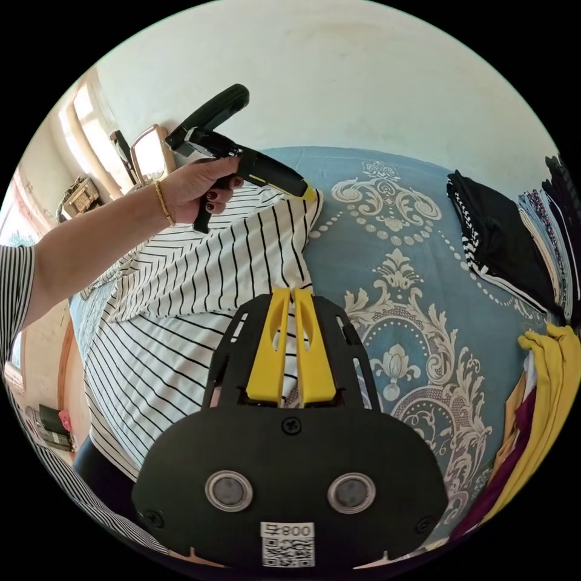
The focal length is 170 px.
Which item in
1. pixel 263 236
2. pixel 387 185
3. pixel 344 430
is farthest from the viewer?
pixel 387 185

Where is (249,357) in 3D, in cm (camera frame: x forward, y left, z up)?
(7.2, 1.9, -2.7)

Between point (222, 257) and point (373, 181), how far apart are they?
40.3cm

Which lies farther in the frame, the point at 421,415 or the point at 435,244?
the point at 435,244

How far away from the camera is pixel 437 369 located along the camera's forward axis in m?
0.154

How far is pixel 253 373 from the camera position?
0.217 ft

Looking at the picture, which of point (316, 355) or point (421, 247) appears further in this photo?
point (421, 247)

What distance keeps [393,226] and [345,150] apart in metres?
0.426

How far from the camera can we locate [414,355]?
0.558 ft

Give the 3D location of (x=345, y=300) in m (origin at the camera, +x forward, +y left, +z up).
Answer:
(0.220, -0.070, -0.005)

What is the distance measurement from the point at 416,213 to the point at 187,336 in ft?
1.596

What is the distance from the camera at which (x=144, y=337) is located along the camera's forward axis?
245 millimetres

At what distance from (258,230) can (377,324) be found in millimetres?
236

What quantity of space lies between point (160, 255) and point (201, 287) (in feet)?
0.748

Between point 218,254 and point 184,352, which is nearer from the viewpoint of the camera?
point 184,352

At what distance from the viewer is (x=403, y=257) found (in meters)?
0.236

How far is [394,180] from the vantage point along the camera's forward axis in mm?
344

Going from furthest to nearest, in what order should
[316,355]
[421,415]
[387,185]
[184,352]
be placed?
[387,185] → [184,352] → [421,415] → [316,355]

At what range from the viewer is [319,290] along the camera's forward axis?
0.233 m

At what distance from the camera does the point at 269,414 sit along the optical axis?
0.048 meters

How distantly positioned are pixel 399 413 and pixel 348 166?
573 millimetres

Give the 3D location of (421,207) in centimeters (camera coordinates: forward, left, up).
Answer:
(28.6, -28.8, 20.0)

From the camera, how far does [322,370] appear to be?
0.068 meters
